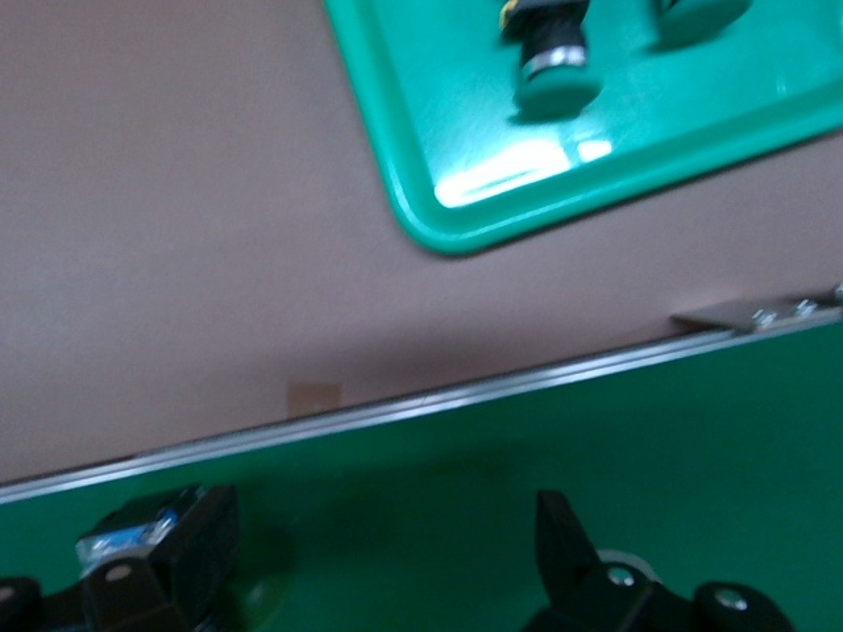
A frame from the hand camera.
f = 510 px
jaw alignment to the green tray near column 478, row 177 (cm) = right: 3.9 and up: 11.9
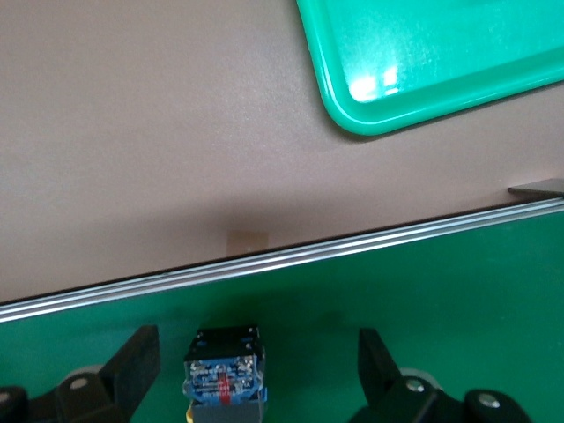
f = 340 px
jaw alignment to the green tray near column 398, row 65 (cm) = right: 8.8 and up: 15.0
